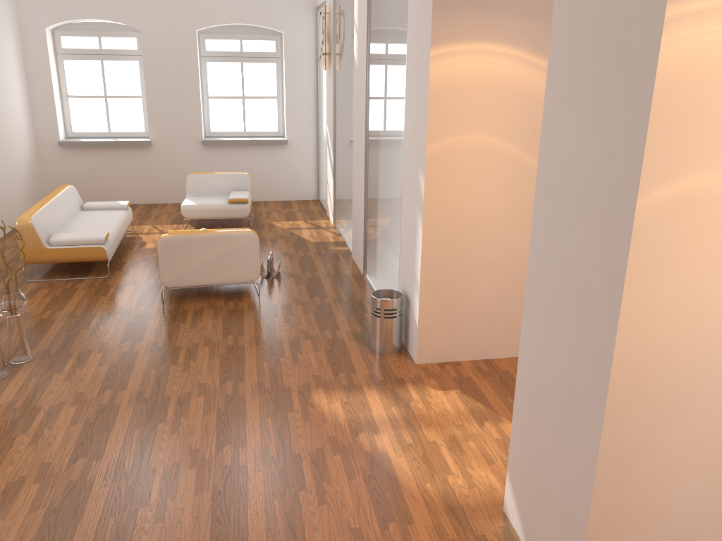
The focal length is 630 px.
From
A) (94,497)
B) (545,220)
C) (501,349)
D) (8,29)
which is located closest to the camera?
(545,220)

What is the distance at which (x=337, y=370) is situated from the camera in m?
4.58

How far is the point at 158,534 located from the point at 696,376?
7.98 ft

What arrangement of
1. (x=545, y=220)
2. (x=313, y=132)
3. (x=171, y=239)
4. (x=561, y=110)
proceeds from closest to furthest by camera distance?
1. (x=561, y=110)
2. (x=545, y=220)
3. (x=171, y=239)
4. (x=313, y=132)

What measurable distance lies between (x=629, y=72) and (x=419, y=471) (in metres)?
2.33

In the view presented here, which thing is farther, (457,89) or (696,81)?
(457,89)

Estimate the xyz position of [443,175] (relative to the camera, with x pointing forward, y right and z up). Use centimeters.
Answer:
(428, 57, 65)

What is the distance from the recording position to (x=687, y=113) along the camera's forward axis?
190cm

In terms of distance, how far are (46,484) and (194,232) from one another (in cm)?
282

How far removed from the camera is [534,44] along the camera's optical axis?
4.12 meters

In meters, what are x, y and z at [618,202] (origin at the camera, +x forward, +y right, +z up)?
(2.07, 0.85, 0.22)

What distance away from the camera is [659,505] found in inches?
93.8

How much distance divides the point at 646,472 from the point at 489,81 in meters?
2.71

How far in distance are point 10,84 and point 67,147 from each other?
126cm

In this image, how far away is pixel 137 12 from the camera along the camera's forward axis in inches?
360

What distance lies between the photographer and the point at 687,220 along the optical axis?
6.63ft

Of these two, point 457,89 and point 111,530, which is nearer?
point 111,530

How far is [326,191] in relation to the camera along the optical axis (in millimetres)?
9335

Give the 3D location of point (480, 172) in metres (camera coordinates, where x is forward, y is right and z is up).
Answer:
(4.32, 0.83, 0.68)

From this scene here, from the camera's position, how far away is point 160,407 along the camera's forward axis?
13.3ft

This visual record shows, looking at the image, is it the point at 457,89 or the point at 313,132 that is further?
the point at 313,132

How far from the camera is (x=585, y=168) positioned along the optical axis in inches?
88.6

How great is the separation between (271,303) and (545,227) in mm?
3687
